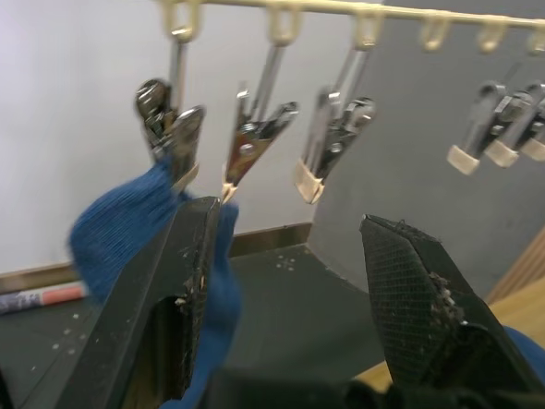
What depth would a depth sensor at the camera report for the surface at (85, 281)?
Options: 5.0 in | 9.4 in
5.0 in
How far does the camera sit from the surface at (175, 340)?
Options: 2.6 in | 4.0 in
2.6 in
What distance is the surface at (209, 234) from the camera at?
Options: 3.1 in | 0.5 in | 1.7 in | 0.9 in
3.1 in
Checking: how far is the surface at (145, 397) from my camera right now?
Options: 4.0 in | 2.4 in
2.4 in
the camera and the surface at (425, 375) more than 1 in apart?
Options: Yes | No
Yes
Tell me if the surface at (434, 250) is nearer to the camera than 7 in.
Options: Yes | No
Yes
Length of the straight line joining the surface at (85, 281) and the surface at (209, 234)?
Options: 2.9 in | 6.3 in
2.9 in
